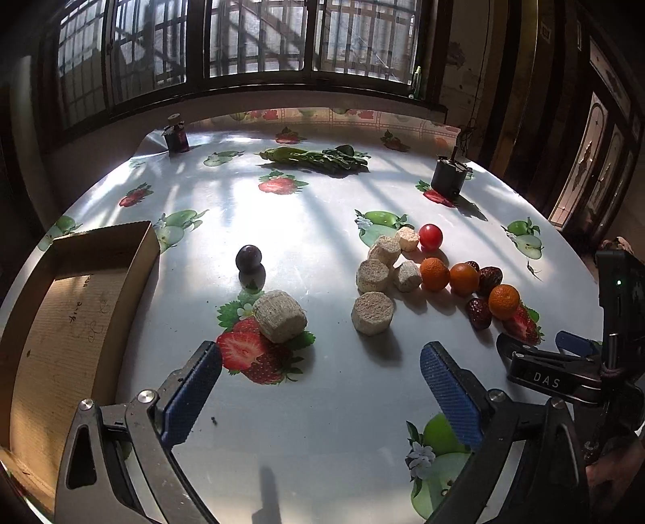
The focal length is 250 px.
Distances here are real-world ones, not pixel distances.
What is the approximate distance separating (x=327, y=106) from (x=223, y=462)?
130.1 cm

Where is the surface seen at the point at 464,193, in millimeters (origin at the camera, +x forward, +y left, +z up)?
(405, -276, 152)

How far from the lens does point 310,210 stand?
0.996 feet

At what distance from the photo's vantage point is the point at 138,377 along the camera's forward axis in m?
0.139

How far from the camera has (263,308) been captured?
0.166m

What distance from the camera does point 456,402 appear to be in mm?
71

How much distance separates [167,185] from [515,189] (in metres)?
1.547

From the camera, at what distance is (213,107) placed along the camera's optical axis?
942 mm

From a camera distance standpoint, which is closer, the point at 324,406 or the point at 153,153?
the point at 324,406

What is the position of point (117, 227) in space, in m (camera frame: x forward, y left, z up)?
(0.207, 0.232, 0.050)

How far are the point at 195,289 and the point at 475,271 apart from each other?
26.3 centimetres

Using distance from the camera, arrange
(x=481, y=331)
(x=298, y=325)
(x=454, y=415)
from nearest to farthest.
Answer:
(x=454, y=415) → (x=298, y=325) → (x=481, y=331)

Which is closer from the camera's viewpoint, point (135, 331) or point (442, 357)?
point (442, 357)

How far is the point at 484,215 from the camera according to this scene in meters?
0.355

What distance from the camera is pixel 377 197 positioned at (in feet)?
1.131

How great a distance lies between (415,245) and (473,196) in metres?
0.268

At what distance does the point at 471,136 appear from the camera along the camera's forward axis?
3.643ft
